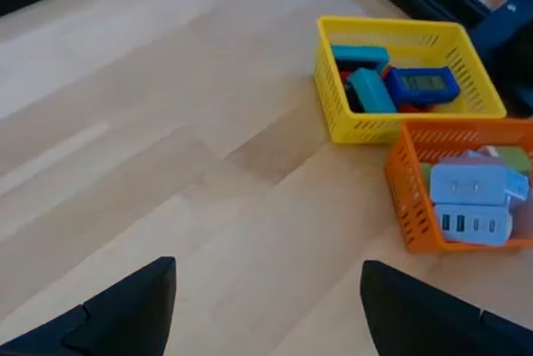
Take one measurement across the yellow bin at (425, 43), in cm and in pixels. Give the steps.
Physical size: about 15.5 cm
Opposite edges: (315, 80), (489, 80)
Size in pixels = 489 - 315 = 174 px
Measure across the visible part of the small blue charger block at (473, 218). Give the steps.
Physical size: about 2.8 cm
Opposite edges: (472, 243), (474, 205)
Size in pixels = sqrt((474 - 472)^2 + (243 - 205)^2) = 38 px
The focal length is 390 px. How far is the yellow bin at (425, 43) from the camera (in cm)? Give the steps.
Distance from the camera = focal length * physical size / size in pixels = 390 * 15.5 / 174 = 34.7 cm
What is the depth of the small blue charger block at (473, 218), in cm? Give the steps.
Distance from the camera = focal length * physical size / size in pixels = 390 * 2.8 / 38 = 28.7 cm
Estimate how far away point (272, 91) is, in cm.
37.6
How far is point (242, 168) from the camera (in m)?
0.336
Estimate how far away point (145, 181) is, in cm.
31.6
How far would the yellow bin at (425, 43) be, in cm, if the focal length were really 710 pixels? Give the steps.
Distance from the camera = focal length * physical size / size in pixels = 710 * 15.5 / 174 = 63.2 cm
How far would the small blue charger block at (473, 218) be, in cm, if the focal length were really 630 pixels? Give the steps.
Distance from the camera = focal length * physical size / size in pixels = 630 * 2.8 / 38 = 46.4 cm
